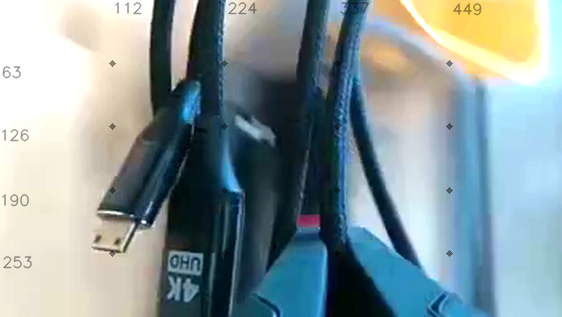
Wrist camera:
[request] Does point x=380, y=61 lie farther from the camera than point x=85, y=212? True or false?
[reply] True.
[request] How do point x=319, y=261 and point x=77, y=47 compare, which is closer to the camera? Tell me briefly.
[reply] Point x=319, y=261.
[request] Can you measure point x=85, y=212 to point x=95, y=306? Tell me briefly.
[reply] Looks like 4.2 cm.
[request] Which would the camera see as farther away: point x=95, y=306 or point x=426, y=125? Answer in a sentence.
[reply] The farther one is point x=426, y=125.
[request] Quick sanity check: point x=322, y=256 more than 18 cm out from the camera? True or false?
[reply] False.
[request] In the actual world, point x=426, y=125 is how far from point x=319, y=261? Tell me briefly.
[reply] About 31.5 cm.
